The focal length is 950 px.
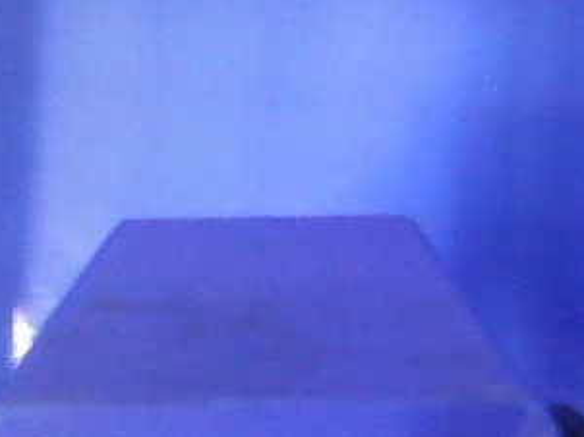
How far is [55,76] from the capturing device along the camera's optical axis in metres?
0.283

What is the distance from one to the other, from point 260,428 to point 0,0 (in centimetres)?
24.0

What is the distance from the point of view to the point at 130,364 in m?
0.082

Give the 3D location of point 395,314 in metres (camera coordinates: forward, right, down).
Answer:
(0.092, 0.010, 0.009)

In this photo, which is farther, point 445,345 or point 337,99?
point 337,99

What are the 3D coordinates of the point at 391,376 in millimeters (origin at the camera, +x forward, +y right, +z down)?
(79, 8, 13)

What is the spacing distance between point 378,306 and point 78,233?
19.8cm

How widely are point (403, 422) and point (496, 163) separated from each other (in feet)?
0.724

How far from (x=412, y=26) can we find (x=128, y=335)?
8.61 inches

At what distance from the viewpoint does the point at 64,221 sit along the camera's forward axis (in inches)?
10.99

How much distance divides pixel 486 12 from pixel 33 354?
233 mm

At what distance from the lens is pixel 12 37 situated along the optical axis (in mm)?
283

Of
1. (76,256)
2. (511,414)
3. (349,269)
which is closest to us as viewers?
(511,414)

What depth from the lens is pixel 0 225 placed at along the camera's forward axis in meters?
0.278

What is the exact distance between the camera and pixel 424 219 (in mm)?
285

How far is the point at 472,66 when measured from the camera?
0.949ft

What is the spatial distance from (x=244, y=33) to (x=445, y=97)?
63 mm

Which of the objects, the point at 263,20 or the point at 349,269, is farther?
the point at 263,20

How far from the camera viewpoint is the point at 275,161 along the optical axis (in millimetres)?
283

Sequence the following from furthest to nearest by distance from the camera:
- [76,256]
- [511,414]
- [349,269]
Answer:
[76,256] → [349,269] → [511,414]

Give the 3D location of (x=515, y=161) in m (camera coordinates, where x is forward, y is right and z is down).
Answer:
(0.287, 0.066, -0.017)

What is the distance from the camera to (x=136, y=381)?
79mm
